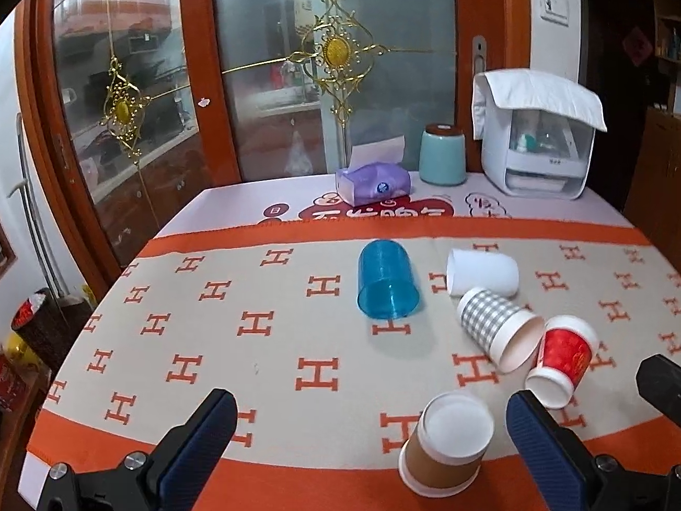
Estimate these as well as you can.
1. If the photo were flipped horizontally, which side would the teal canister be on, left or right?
left
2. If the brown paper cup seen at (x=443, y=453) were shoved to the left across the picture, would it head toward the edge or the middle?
the middle
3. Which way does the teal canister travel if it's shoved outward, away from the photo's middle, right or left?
right
